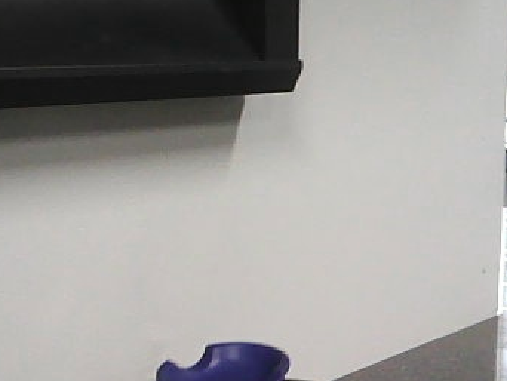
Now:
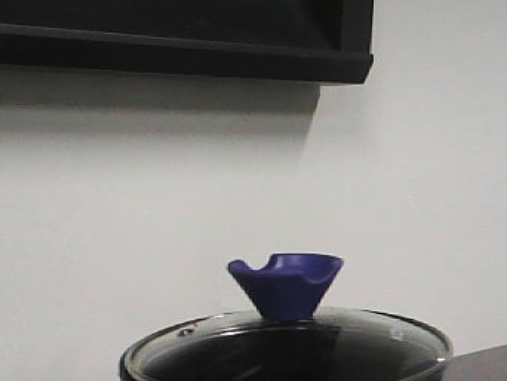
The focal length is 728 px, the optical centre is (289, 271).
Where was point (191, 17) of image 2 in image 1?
[93, 34]
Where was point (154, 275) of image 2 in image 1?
[74, 317]
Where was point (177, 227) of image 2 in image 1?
[95, 262]
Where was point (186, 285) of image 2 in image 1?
[110, 323]
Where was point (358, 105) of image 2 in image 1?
[286, 107]
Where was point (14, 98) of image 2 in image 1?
out of view
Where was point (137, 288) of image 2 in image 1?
[54, 334]
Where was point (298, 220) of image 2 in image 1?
[229, 237]
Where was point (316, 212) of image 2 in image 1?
[248, 227]
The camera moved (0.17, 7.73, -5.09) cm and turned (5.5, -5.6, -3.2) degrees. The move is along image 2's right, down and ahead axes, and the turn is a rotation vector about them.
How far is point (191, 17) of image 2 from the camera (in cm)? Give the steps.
In image 1: (93, 34)
Lens distortion: small
Without the rotation = (93, 34) rotated by (-5.5, 5.6, 3.2) degrees = (183, 105)
Parallax in y = 105 - 17 = 88 px
Pixels from centre = 105 - 271 = -166 px
Depth = (focal length · move down - pixels from centre · move ahead) / parallax = (728 · 7.73 - (-166) · (-5.09)) / 88 = (5627.44 - 844.94) / 88 = 4782.5 / 88 = 54.3 cm
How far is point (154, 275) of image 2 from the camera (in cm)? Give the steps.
In image 1: (74, 317)
Lens distortion: small
Without the rotation = (74, 317) rotated by (-5.5, 5.6, 3.2) degrees = (144, 376)
Parallax in y = 376 - 275 = 101 px
Pixels from centre = 376 - 271 = 105 px
Depth = (focal length · move down - pixels from centre · move ahead) / parallax = (728 · 7.73 - 105 · (-5.09)) / 101 = (5627.44 - (-534.45)) / 101 = 6161.89 / 101 = 61.0 cm
